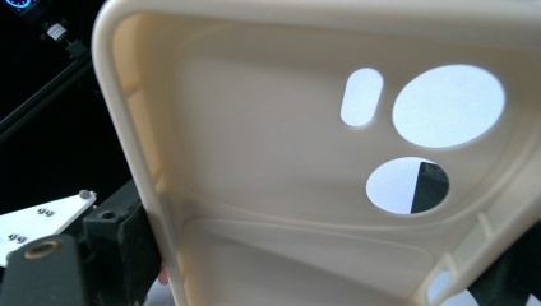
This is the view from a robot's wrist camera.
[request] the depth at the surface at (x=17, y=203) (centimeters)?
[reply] 88.0 cm
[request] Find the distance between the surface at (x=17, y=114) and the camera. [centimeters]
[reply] 81.5 cm
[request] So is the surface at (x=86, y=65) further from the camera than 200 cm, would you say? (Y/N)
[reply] N
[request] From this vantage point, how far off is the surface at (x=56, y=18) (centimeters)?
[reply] 84.2 cm
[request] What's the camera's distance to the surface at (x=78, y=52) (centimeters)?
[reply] 86.1 cm
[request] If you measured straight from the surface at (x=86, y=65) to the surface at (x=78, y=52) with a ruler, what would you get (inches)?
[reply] 1.6 in
